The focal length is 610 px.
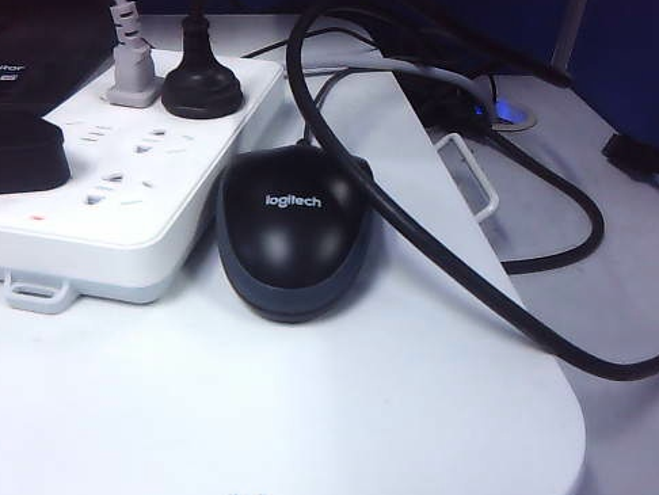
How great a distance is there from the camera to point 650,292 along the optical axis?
1.121ft

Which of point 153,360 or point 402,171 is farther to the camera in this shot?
point 402,171

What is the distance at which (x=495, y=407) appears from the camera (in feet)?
0.620

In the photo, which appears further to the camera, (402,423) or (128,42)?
(128,42)

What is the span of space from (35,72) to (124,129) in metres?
0.144

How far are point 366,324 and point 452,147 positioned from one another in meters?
0.232

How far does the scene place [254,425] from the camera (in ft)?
0.581

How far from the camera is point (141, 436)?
0.562 feet

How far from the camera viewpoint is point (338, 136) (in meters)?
0.334

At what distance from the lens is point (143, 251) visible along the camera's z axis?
205 millimetres

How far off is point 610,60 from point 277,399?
1.499 feet

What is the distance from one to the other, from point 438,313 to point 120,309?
11.3 centimetres

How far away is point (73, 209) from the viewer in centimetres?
21.7

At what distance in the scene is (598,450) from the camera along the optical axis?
24.7cm

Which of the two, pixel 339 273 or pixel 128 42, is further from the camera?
pixel 128 42

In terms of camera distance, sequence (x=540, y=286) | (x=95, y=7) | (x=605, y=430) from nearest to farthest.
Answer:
(x=605, y=430) → (x=540, y=286) → (x=95, y=7)

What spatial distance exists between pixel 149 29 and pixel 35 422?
1.274 feet

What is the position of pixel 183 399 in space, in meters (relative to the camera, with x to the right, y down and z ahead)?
(-0.044, 0.046, 0.183)

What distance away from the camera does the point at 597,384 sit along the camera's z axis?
27.6 centimetres

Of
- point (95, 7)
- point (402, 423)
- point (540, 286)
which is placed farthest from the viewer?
point (95, 7)

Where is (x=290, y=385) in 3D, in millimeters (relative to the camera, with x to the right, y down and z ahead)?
(-12, 43, 190)

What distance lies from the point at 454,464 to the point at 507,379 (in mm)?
39

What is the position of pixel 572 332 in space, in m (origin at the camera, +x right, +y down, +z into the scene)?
(0.120, 0.042, 0.310)
